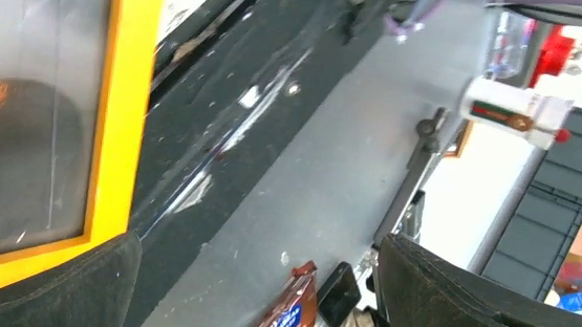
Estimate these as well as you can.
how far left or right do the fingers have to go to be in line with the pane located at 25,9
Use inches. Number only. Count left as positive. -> 3.6
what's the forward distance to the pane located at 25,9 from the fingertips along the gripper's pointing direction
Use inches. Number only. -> 2.9
